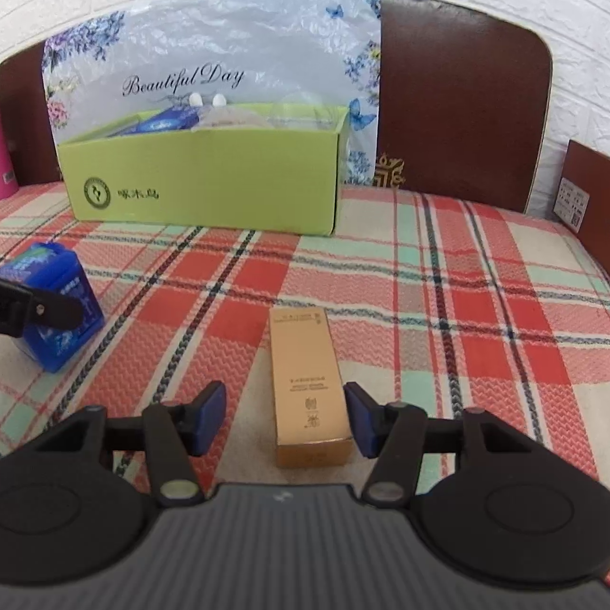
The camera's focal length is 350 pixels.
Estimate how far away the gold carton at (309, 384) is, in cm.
13.7
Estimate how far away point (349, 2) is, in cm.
27.1
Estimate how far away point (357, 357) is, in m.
0.191
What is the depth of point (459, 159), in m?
0.351
